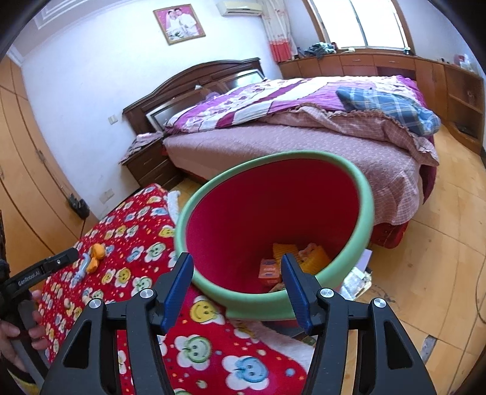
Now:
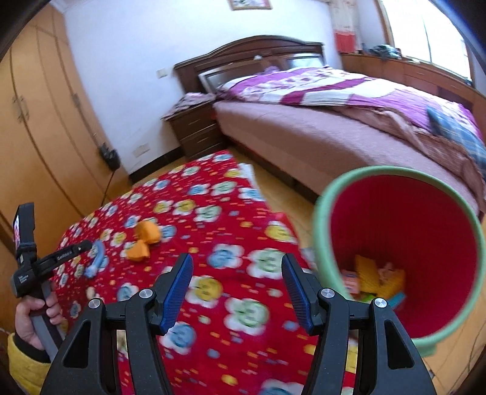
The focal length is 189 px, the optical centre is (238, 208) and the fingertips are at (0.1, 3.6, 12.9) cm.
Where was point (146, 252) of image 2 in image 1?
[96, 264]
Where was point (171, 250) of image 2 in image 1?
[111, 259]
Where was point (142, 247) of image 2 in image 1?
[94, 262]
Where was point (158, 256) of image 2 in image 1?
[104, 265]
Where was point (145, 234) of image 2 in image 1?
[95, 252]
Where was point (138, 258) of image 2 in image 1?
[92, 270]
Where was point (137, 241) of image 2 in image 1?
[91, 259]
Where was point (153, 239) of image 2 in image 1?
[99, 255]
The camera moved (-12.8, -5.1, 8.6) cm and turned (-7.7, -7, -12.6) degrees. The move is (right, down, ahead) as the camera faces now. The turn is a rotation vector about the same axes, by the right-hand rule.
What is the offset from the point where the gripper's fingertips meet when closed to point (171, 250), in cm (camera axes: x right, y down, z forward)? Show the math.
Match in image 1: (111, 259)
Lens distortion: too large to triangulate
Depth ≈ 23.8 cm
Right of the camera ≈ -9.0 cm
Down from the camera ≈ 5.7 cm
Offset = (right, down, depth) − fingertips = (-9.0, 5.7, 23.8) − (0.1, 3.6, 12.9) = (-9.1, 2.1, 10.9) cm
Between the fingers? no
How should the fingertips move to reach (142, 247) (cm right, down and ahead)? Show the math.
Match in image 1: (94, 262)
Lens distortion: noticeable, but triangulation still works here
With the camera's turn undone = (94, 262) rotated by (7.7, 7, 12.6) degrees = (125, 206)
Disparity in y = 206 − 247 = -41 px
Pixels from centre = 206 − 208 = -2 px
Depth = (focal length × move down − pixels from centre × move ahead) / disparity = (189 × (-5.1) − (-2) × 8.6) / (-41) = (-963.9 − (-17.2)) / (-41) = -946.7 / (-41) = 23.1 cm
Right of the camera ≈ -13.2 cm
Down from the camera ≈ 5.4 cm
Offset = (right, down, depth) − fingertips = (-13.2, 5.4, 23.1) − (0.1, 3.6, 12.9) = (-13.3, 1.8, 10.2) cm
Between the fingers? no
